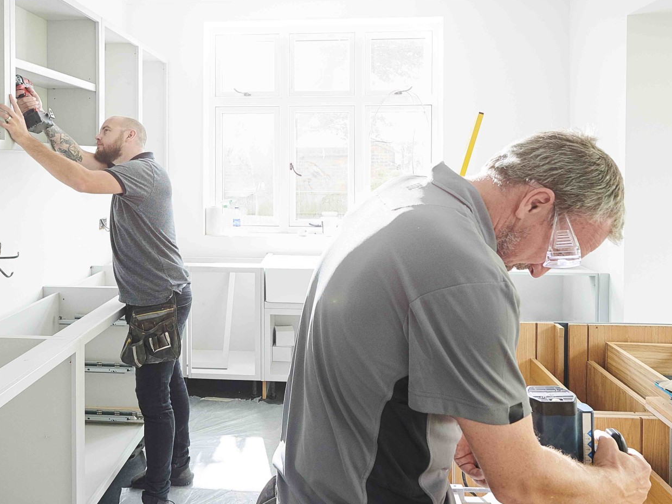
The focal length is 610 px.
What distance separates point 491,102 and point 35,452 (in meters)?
3.43

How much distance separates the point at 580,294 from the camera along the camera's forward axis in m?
3.92

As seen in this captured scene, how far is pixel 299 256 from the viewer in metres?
4.24

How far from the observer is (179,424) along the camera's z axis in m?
2.76

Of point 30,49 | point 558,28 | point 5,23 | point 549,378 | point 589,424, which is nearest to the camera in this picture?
point 589,424

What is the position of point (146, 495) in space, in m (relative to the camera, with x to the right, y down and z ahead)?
(-0.75, 0.94, 2.48)

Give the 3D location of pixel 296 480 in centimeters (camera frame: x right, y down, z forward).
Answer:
(-8, 41, 117)

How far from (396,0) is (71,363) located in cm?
322

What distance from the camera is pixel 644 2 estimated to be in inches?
123

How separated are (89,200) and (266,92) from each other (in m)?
1.61

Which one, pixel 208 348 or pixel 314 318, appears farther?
pixel 208 348

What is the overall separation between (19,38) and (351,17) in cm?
236

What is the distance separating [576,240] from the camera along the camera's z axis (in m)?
1.29

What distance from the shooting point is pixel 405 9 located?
4133 millimetres

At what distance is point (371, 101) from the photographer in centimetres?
446

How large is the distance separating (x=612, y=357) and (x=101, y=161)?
212 cm

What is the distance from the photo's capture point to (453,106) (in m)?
4.26

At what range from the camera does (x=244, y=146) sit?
4517 mm

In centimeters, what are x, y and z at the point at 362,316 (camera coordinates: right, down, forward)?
(4, 10, 101)

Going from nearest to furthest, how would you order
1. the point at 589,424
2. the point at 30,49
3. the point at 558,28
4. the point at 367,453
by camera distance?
the point at 367,453 → the point at 589,424 → the point at 30,49 → the point at 558,28

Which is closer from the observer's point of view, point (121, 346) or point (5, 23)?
point (5, 23)

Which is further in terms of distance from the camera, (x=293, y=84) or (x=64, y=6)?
(x=293, y=84)

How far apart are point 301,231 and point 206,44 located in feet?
5.04
